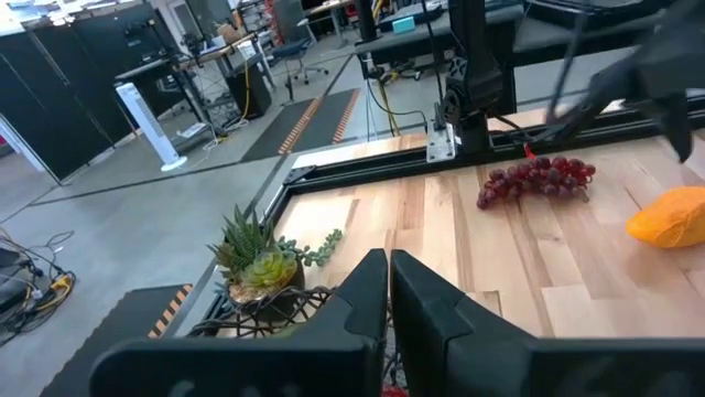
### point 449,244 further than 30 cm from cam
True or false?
true

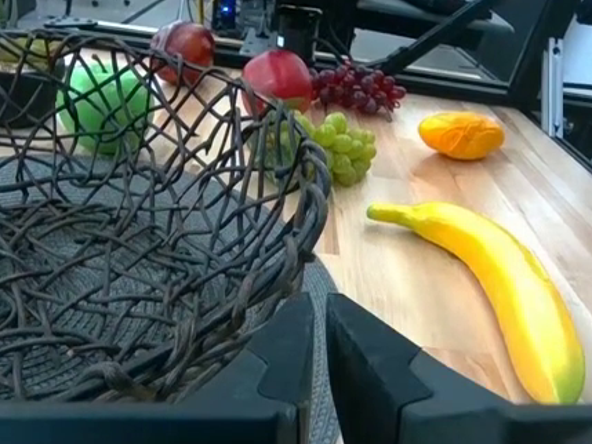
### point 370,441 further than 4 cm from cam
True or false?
true

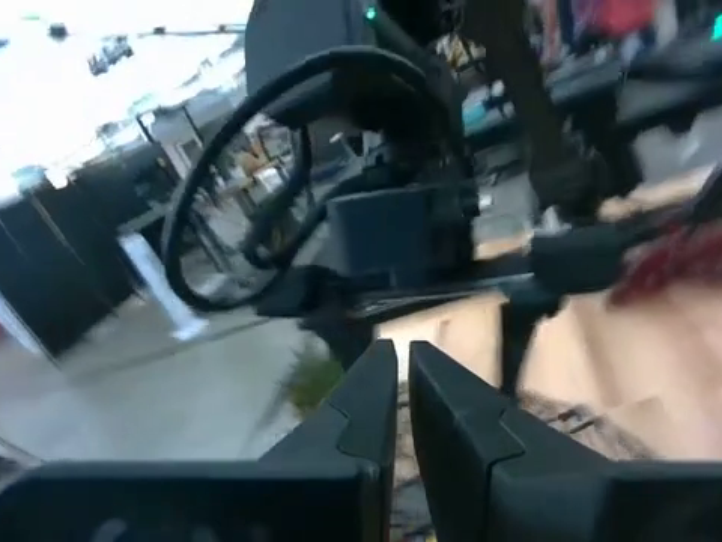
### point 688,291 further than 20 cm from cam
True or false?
true

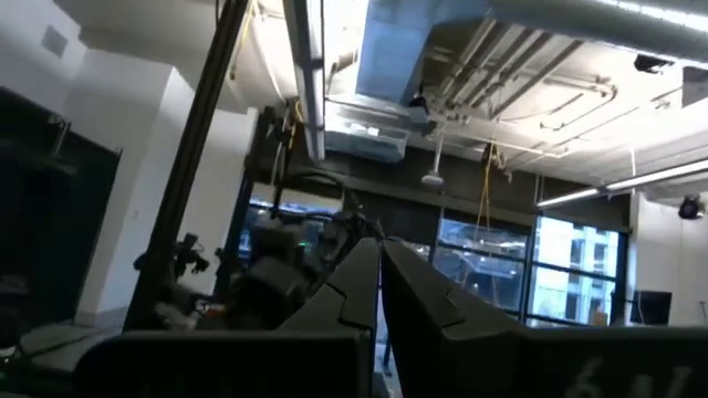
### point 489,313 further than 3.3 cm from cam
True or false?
true

